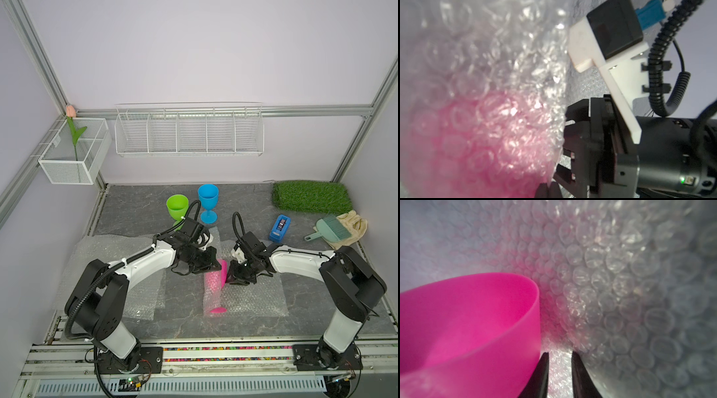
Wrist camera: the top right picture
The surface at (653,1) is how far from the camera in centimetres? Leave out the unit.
10.0
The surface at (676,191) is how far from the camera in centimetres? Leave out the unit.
11.7
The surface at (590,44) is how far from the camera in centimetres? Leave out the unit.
10.1
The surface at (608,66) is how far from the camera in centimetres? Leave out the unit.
10.5
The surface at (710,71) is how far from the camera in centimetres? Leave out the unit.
51.8
